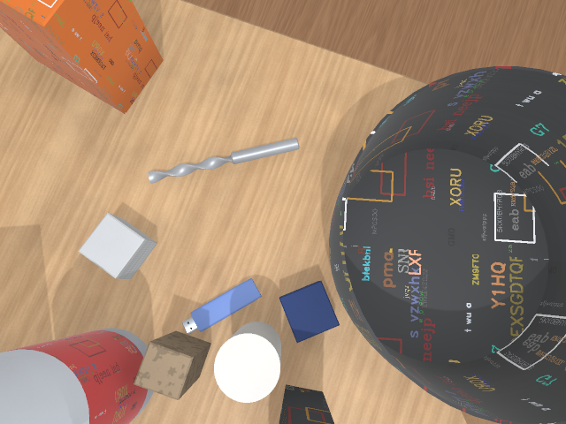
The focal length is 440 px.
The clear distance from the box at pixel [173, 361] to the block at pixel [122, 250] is 4.2 centimeters.
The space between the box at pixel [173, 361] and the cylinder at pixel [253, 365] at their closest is 1.2 centimeters.
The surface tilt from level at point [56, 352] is 90°.
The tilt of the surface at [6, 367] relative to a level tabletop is 63°.
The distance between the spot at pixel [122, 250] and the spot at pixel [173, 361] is 7.2 centimeters.
